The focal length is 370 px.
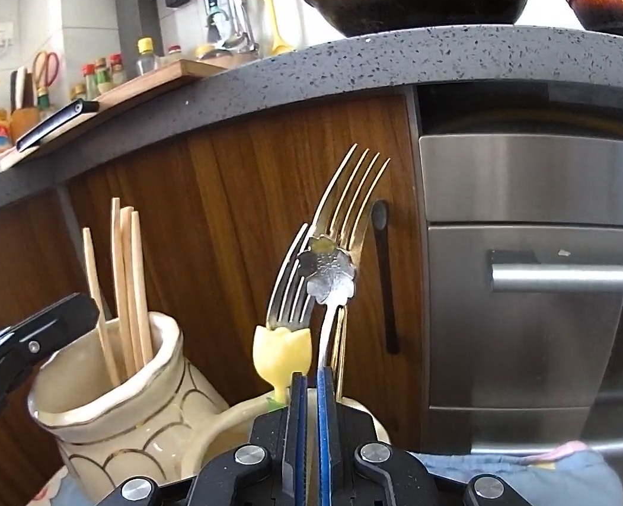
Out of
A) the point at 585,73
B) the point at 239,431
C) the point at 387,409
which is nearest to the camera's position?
the point at 239,431

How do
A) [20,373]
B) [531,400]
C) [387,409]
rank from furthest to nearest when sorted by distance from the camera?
1. [387,409]
2. [531,400]
3. [20,373]

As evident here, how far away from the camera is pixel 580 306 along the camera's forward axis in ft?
0.898

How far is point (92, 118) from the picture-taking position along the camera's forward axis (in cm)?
31.0

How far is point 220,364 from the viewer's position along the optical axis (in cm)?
46.5

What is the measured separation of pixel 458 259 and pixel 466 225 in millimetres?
31

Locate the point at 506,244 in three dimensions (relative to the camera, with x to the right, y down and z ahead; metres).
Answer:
(0.168, -0.011, 0.284)

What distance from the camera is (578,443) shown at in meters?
0.202

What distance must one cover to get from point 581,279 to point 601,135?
0.414 feet

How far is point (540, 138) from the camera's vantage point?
0.242m

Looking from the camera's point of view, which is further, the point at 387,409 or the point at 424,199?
the point at 387,409

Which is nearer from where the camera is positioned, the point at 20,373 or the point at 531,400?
the point at 20,373

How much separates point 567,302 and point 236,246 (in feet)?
1.111

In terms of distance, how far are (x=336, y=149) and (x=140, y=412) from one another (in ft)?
0.841

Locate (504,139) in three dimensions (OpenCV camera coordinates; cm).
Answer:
(15.4, -9.5, 25.5)

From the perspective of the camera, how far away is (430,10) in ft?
1.256

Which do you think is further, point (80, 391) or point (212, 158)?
point (212, 158)

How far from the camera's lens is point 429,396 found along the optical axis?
37.0 centimetres

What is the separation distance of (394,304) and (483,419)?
0.186m

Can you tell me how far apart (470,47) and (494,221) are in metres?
0.147

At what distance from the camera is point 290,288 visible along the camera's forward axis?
15.1 cm

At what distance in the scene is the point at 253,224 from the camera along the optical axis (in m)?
0.364

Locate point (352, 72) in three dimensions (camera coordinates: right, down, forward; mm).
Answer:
(30, -137, 251)
